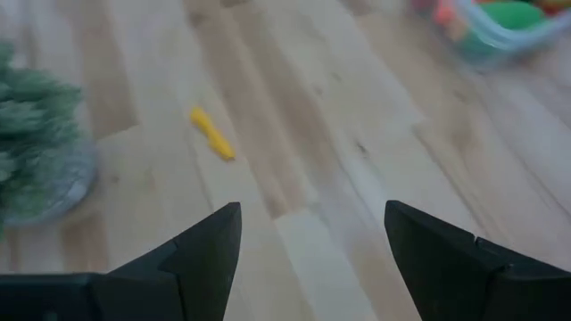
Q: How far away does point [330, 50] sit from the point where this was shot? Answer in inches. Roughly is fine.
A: Roughly 13 inches from the viewpoint.
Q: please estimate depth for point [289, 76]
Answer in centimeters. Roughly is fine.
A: About 31 centimeters.
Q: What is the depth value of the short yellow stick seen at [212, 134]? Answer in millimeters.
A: About 278 millimeters.
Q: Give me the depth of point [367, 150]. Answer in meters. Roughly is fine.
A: Estimated at 0.27 meters.
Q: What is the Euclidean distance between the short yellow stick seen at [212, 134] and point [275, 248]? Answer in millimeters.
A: roughly 122 millimeters
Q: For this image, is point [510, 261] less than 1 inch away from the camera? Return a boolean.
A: False
